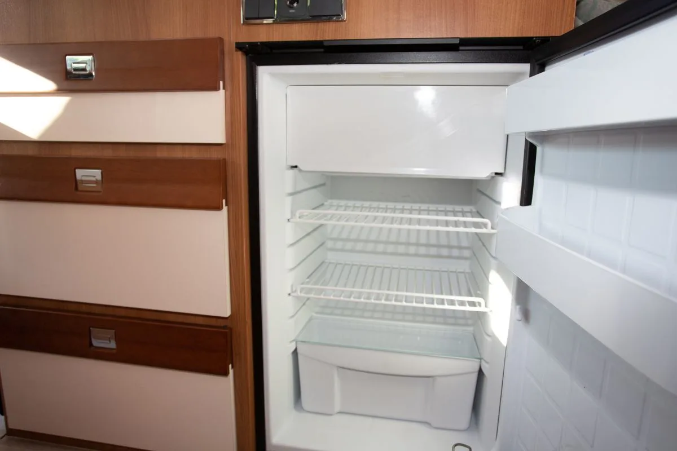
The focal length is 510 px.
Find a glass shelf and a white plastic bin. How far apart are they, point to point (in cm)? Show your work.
Glass shelf: at (389, 336), depth ≈ 103.3 cm
White plastic bin: at (388, 370), depth ≈ 96.2 cm
Gap across the image ≈ 4.8 cm
Depth gap = 103.3 - 96.2 = 7.1 cm
Distance = sqrt(gap across the image^2 + depth gap^2) = sqrt(4.8^2 + 7.1^2) = 8.6 cm
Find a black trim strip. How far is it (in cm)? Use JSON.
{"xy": [386, 45], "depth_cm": 77.3}
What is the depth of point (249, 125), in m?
0.825
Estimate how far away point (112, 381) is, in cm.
92.1
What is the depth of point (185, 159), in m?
0.817
